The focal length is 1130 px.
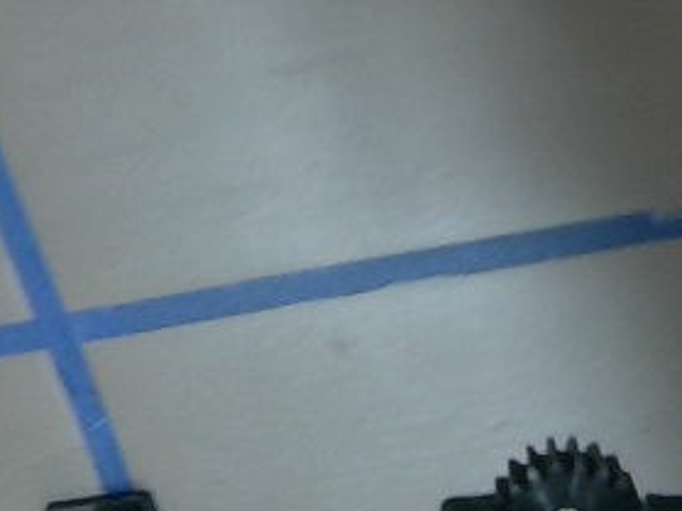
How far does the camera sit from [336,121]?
307 mm

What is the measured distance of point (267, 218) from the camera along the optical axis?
322mm

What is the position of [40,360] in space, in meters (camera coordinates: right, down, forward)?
(-0.087, 0.030, 0.350)

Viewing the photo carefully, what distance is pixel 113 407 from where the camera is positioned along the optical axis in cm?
35.3

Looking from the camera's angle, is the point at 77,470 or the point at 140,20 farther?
the point at 77,470

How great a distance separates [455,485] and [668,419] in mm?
67

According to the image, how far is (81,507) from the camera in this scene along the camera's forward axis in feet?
1.197

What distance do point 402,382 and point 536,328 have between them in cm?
4.3

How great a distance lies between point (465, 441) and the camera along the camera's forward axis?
34.1 centimetres

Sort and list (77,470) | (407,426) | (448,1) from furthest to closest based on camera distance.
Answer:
(77,470)
(407,426)
(448,1)

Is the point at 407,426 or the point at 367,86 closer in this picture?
the point at 367,86

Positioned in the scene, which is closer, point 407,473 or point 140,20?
point 140,20

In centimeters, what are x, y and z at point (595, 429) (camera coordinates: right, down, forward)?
(7.5, 5.1, 33.3)

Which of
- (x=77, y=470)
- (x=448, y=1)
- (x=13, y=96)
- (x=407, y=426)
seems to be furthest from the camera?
(x=77, y=470)

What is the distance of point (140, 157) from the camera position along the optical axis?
32.0cm

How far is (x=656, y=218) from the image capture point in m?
0.305

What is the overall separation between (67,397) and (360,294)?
3.75 inches

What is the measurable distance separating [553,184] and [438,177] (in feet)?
0.104

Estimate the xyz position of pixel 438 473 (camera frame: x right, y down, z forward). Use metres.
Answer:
(0.030, 0.065, 0.347)

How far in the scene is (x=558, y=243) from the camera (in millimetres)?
312

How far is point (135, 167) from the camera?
322mm

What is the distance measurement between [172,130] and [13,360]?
0.292 feet

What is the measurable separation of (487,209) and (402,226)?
24 millimetres
